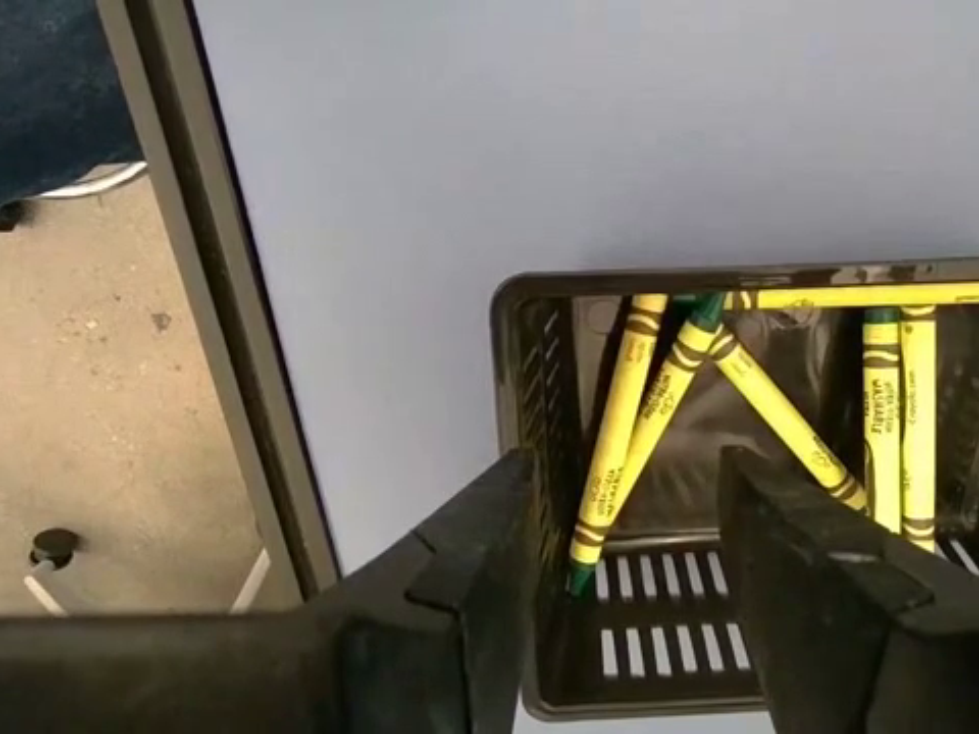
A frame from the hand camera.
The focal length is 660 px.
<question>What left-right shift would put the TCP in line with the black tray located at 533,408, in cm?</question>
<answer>Left 2.0 centimetres.</answer>
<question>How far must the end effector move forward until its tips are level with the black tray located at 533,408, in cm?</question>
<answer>Around 3.7 centimetres.</answer>
